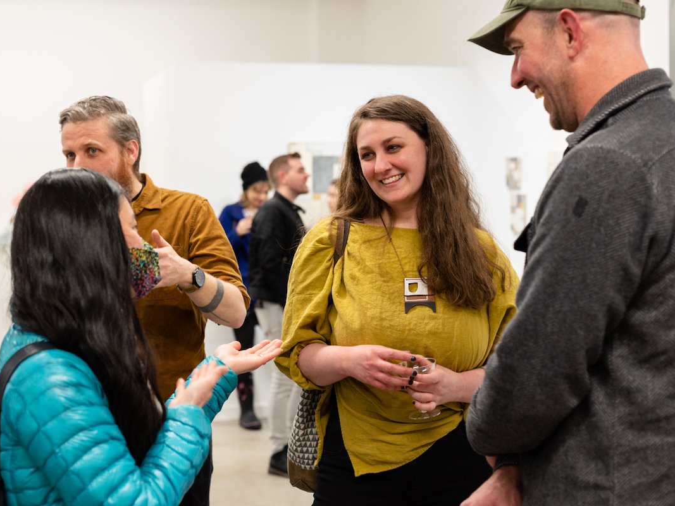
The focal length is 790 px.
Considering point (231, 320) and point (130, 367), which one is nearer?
point (130, 367)

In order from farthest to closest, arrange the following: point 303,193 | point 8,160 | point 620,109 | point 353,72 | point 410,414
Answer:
point 8,160 → point 353,72 → point 303,193 → point 410,414 → point 620,109

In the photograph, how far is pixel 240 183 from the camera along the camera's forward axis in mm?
6407

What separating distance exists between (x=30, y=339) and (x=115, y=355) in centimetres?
14

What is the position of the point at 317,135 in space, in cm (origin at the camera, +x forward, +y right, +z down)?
(663, -16, -98)

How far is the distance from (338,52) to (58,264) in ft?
29.4

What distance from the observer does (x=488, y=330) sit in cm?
212

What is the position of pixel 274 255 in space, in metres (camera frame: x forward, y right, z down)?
(5.20, -0.42, 0.02)

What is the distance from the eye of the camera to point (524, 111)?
6.17 m

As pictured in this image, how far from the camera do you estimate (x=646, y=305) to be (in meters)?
1.19

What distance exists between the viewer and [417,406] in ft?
6.39

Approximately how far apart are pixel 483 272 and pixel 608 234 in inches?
36.0

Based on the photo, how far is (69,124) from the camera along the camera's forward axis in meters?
2.35

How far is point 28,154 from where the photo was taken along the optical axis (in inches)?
349

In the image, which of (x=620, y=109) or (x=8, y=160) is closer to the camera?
(x=620, y=109)

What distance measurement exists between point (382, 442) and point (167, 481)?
774 mm

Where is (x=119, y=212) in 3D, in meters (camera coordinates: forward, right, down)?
(1.50, -0.41, -0.08)

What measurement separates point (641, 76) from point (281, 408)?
4079 mm

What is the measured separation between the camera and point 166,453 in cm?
141

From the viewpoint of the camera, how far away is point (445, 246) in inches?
82.2

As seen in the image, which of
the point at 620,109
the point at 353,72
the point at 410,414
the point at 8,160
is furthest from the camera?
the point at 8,160

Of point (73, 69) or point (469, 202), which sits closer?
point (469, 202)

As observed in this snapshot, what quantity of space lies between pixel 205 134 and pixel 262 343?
4704mm
